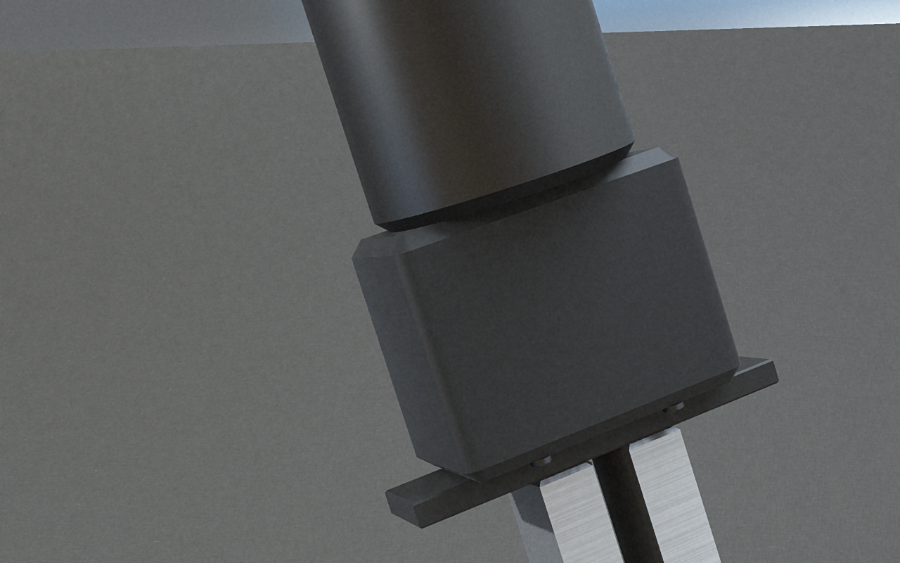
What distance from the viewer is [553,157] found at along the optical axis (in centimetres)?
31.8

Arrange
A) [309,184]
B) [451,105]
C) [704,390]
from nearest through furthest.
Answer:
1. [451,105]
2. [704,390]
3. [309,184]

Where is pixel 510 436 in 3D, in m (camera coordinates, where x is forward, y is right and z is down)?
(0.327, 0.013, 0.033)

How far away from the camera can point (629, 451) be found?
1.131 ft

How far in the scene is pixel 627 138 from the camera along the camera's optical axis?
334mm

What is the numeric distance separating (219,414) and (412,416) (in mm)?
2305

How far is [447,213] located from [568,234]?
28 mm

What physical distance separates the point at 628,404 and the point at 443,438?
42mm

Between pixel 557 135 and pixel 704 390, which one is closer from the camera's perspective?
pixel 557 135

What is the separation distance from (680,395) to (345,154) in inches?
138.46

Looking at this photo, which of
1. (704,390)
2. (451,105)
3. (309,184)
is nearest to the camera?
(451,105)

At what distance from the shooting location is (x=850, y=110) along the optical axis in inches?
148.96

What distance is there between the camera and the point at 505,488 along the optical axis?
1.104 ft

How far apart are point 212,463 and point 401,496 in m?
2.17

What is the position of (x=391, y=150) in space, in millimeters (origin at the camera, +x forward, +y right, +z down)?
(324, -12, -28)

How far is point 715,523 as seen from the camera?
2174 mm

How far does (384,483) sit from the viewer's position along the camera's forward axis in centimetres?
235.6

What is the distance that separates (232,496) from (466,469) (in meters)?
2.09

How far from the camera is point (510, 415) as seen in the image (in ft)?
1.07

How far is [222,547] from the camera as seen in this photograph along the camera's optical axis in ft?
7.33

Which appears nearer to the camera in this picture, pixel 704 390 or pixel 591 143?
pixel 591 143

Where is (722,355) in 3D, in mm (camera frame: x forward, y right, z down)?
(343, 61, 17)
